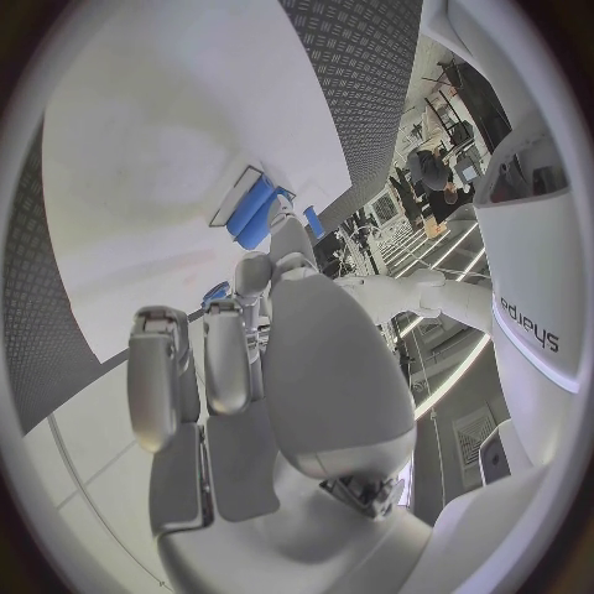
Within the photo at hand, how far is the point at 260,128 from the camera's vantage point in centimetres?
9.0

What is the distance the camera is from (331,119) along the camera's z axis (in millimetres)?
116

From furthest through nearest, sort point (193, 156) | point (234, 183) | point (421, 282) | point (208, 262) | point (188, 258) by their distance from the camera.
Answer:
1. point (421, 282)
2. point (208, 262)
3. point (188, 258)
4. point (234, 183)
5. point (193, 156)

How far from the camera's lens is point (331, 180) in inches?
9.06

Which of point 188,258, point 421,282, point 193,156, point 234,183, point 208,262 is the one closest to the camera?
point 193,156

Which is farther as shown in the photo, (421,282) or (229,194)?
(421,282)

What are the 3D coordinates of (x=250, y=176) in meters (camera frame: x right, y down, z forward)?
(-0.030, -0.071, 0.109)

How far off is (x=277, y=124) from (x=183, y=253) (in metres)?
0.13

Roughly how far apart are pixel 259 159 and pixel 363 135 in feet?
0.49

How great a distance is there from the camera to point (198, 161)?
83mm

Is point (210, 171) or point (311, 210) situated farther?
point (311, 210)

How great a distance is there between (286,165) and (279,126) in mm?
45

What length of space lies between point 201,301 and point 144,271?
219 millimetres

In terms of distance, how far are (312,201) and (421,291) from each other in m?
0.40

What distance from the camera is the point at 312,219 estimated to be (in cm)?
24.5

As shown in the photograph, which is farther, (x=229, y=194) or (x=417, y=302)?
(x=417, y=302)

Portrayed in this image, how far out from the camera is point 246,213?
0.14 metres

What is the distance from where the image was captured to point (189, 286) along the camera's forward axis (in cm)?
22.4

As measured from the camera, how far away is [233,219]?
14.0 cm

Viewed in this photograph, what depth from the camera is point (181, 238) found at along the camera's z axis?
0.13 m

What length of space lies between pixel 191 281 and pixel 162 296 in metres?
0.04

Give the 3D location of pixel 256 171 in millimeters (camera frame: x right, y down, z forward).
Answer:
(-25, -74, 109)

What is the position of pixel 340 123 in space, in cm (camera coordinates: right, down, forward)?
(5.0, -13.9, 12.8)
